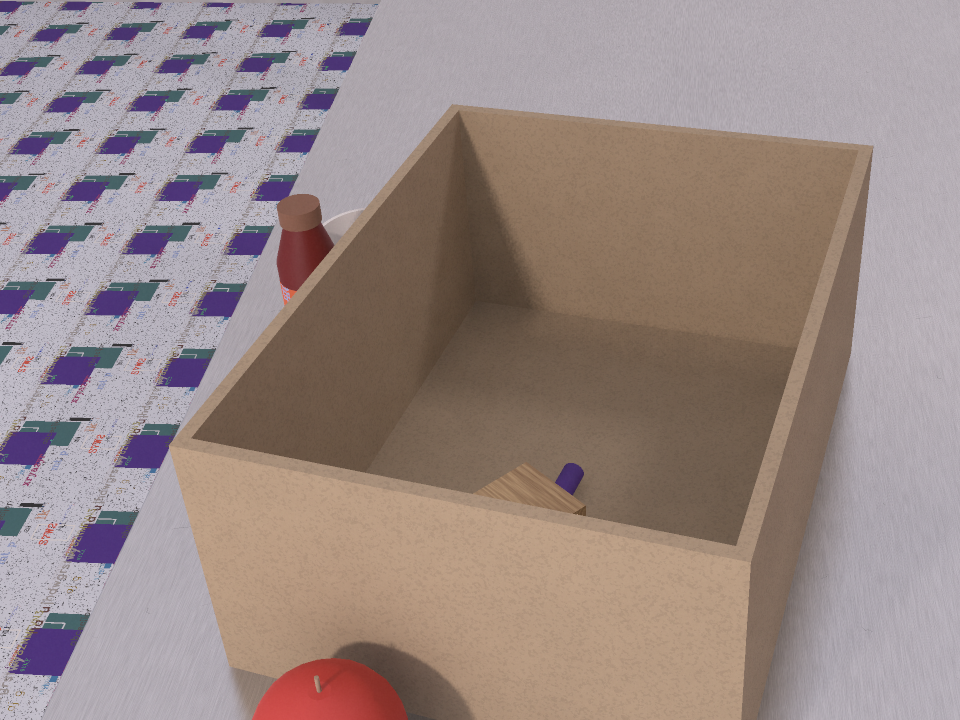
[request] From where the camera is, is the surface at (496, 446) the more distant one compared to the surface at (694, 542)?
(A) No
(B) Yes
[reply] B
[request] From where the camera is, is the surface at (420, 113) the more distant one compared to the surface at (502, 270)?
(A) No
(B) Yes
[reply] B
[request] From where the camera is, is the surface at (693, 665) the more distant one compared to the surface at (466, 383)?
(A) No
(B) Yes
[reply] A
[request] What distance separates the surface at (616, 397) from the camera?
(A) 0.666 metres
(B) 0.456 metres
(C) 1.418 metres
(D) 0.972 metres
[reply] D
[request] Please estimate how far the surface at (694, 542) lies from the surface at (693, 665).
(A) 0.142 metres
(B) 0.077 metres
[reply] B
